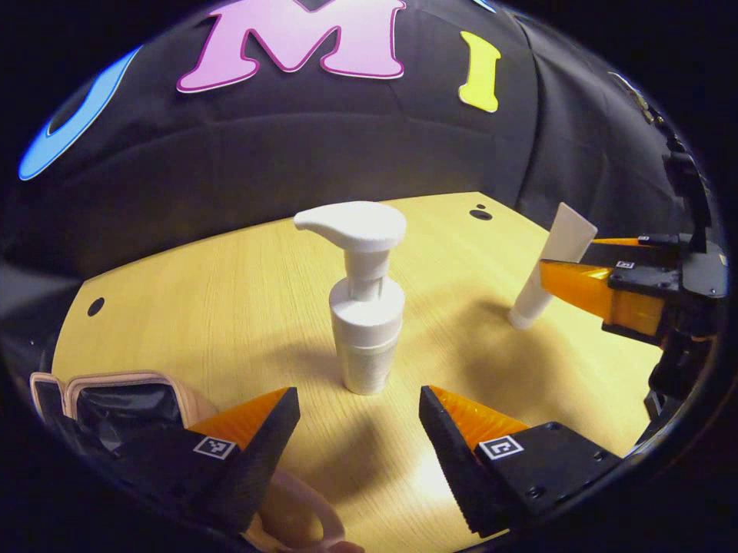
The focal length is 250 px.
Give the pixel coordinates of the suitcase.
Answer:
(122,391)

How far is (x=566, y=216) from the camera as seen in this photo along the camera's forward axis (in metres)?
0.17

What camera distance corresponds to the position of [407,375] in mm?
232

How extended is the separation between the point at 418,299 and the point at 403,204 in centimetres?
30.6

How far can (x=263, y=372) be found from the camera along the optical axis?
0.23 metres

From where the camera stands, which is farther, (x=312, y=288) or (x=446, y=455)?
(x=312, y=288)

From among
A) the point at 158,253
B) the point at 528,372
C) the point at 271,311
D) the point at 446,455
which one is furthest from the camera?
the point at 158,253

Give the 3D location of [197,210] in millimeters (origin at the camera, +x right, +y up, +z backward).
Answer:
(-316, 140, -364)

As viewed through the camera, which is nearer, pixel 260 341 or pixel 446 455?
pixel 446 455

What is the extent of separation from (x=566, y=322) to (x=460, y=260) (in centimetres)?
20.9

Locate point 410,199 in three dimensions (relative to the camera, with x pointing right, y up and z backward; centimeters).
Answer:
(9.7, 20.7, -55.8)

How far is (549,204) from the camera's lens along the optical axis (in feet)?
2.10

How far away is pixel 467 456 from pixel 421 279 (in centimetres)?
29.4

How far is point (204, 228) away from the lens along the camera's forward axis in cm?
40.8

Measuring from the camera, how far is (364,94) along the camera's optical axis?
0.30 m

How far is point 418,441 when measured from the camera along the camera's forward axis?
0.573ft

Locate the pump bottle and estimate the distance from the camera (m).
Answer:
(364, 304), 0.138 m

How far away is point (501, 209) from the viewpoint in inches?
22.20

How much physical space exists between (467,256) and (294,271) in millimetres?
279
